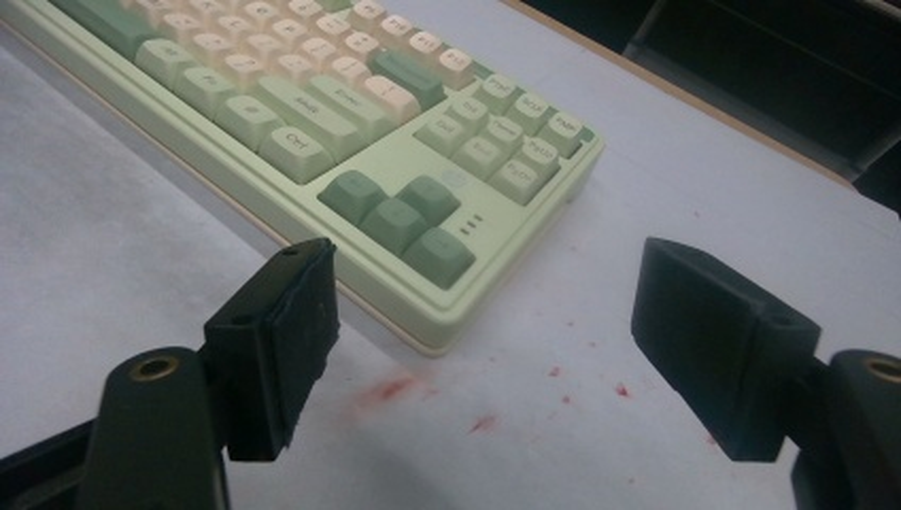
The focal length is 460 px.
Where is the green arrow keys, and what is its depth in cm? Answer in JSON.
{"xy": [398, 217], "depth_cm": 15.8}
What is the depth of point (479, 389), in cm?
15.7
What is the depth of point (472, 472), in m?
0.138
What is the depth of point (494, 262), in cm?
16.7
